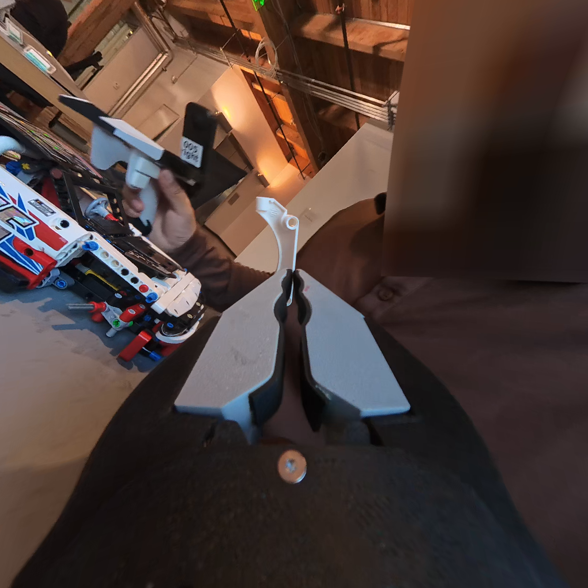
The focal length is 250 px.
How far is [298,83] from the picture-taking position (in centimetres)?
354.4

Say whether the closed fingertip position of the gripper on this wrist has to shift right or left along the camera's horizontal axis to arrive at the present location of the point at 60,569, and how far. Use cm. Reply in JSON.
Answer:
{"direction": "left", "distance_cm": 3.6}

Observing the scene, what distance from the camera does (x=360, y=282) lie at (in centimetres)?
31.2

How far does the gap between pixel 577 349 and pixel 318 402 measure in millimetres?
247

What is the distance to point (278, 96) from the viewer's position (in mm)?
4794

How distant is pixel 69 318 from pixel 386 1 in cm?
394.3

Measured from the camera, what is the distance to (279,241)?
14.5 cm

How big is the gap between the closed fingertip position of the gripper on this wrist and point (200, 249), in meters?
0.295

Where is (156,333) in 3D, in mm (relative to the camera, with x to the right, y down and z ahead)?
(-100, 29, 180)

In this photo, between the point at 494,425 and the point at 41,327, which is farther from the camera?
the point at 494,425

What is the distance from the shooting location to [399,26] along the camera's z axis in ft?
8.380

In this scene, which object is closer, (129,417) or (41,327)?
(129,417)

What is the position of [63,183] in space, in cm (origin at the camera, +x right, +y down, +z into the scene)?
(-15.2, -7.2, 16.2)

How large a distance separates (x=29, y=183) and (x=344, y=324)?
255 mm

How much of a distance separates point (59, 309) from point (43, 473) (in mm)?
108

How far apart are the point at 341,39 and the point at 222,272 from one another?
3.888 meters

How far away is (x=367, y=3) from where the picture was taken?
8.742ft

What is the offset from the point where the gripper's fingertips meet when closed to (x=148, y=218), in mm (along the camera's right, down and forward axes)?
(-206, -92, 198)

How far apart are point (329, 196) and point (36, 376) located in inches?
129.91

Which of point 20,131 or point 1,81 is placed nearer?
point 20,131

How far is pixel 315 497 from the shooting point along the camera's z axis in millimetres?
46

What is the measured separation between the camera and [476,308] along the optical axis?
235 mm

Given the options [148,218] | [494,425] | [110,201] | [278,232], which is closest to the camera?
[278,232]

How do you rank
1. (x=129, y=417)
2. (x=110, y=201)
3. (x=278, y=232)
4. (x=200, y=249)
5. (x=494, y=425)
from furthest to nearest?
(x=200, y=249) > (x=110, y=201) > (x=494, y=425) > (x=278, y=232) > (x=129, y=417)

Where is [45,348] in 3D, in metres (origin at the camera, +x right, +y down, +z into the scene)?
(-0.139, 0.030, 0.138)

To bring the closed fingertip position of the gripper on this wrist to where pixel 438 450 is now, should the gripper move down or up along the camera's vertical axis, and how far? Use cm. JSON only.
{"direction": "down", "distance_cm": 5.0}

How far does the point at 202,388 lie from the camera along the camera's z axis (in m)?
0.069
